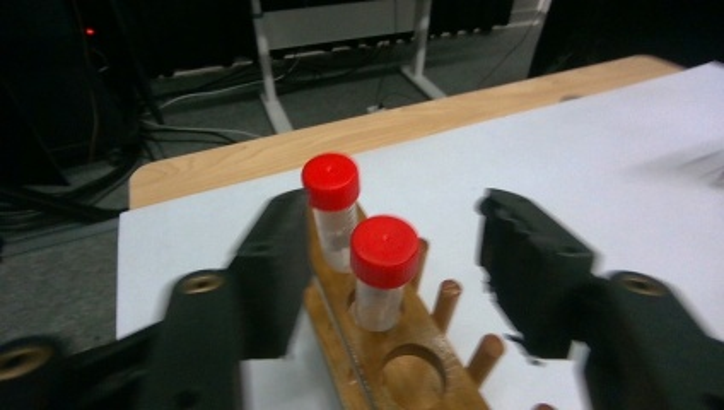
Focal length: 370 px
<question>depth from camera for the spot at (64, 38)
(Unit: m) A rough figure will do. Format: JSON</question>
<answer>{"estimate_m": 0.99}</answer>
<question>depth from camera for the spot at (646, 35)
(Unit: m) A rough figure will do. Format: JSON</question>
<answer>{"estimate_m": 1.12}</answer>
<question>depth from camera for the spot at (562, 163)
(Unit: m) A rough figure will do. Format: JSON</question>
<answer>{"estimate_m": 0.36}</answer>
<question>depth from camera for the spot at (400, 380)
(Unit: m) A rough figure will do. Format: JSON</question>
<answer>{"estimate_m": 0.13}</answer>
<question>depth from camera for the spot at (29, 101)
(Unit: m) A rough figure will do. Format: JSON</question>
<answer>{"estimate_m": 1.02}</answer>
